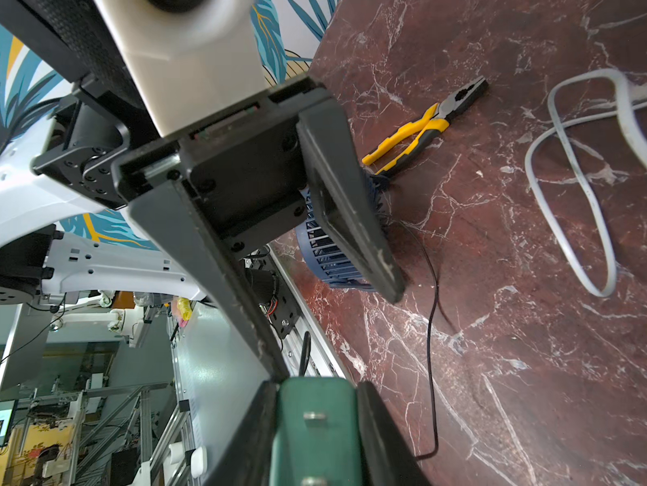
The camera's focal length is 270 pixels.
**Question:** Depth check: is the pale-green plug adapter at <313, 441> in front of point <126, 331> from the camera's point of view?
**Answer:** yes

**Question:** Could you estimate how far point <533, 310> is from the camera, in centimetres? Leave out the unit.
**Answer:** 25.8

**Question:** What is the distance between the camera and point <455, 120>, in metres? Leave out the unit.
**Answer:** 0.341

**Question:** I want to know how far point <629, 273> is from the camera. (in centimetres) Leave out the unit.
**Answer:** 21.9

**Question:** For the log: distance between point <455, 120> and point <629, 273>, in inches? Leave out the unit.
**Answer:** 8.5

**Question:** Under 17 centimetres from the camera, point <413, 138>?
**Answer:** no

